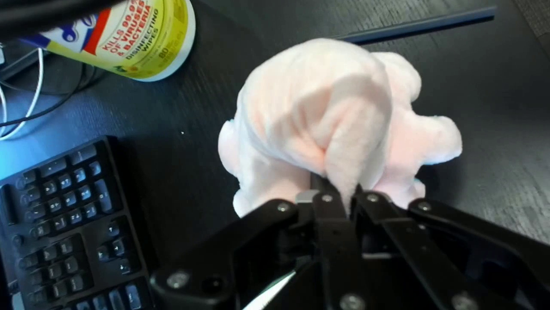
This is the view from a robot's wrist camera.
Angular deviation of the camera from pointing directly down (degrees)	17
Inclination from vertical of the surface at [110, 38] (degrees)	2
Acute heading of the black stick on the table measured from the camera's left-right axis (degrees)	5
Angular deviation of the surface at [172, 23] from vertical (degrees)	3
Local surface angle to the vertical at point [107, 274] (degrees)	85
